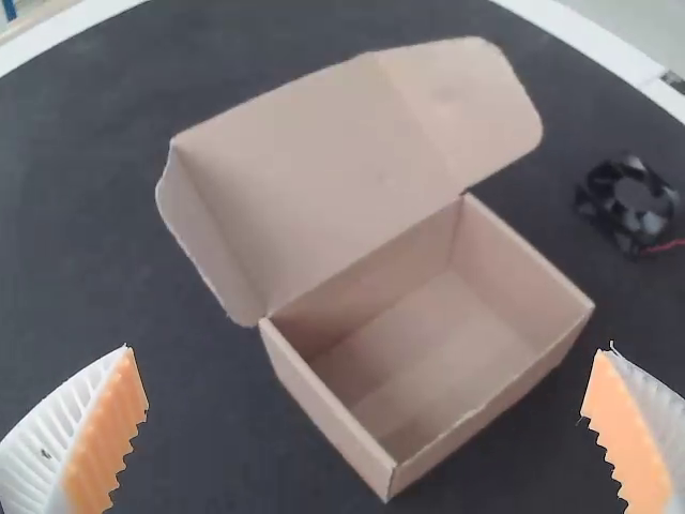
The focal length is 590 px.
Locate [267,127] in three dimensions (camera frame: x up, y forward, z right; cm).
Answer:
(8.8, 36.1, -6.5)

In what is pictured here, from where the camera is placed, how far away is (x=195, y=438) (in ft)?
1.295

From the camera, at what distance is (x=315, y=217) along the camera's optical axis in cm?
36.2

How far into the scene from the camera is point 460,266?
1.538ft

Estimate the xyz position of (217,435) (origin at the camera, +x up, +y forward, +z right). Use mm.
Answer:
(-120, 397, -109)

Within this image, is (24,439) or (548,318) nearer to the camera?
(24,439)

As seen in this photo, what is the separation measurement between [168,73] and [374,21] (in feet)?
0.916

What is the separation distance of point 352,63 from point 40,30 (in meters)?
0.717

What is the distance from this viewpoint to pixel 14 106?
0.640 metres

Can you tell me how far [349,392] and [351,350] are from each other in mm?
34

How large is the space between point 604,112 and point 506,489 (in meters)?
0.458

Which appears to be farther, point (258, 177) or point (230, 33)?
point (230, 33)

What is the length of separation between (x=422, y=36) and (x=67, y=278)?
517 mm

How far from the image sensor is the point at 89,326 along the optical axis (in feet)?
1.462

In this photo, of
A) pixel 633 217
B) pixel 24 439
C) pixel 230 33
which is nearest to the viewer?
pixel 24 439

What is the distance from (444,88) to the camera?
39.3 centimetres

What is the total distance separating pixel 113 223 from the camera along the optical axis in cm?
51.3

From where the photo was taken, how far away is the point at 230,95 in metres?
0.628

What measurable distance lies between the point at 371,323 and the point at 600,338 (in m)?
0.189

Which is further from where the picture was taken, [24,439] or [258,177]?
[258,177]

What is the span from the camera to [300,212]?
35.9cm

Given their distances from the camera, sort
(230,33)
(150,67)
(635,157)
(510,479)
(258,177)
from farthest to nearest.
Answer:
(230,33) → (150,67) → (635,157) → (510,479) → (258,177)

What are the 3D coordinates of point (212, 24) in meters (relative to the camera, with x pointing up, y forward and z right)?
(0.339, 0.734, -0.218)
